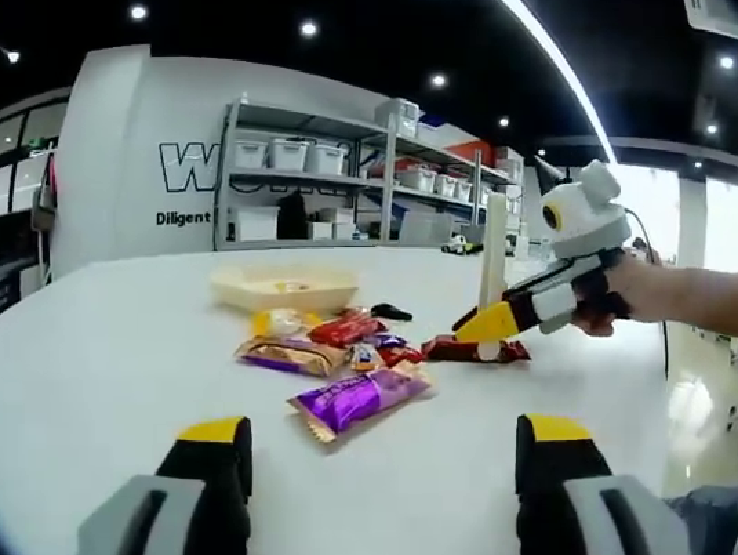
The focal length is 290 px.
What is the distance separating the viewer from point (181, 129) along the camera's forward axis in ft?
6.486

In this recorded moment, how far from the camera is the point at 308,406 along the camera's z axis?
146mm

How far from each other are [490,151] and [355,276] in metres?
4.930

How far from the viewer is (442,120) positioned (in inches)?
146.28

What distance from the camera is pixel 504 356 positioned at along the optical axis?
224 mm

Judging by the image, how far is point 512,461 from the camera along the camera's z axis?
0.112 meters

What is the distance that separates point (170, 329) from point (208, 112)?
9.077ft

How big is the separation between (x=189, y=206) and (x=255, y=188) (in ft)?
2.166

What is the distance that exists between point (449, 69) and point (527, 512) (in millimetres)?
3926

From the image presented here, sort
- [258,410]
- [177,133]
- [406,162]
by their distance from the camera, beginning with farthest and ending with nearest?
[406,162] > [177,133] > [258,410]

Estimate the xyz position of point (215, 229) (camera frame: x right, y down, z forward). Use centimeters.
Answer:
(-138.6, -44.0, 235.9)

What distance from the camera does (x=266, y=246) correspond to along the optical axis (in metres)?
2.183

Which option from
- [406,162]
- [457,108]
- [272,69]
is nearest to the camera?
[272,69]

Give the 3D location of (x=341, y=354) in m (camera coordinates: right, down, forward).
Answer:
(-0.021, 0.057, 0.212)

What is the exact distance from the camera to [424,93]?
3352 millimetres

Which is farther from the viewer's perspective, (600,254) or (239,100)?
(239,100)

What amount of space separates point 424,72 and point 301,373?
3.851 meters

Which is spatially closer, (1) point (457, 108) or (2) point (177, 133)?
(2) point (177, 133)

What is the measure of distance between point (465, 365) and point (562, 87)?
164.28 inches

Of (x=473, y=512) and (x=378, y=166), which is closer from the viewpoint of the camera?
(x=473, y=512)

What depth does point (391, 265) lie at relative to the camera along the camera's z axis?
0.784 m

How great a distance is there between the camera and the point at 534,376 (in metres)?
0.200

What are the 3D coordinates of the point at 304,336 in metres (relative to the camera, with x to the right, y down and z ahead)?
(-0.057, 0.051, 0.249)
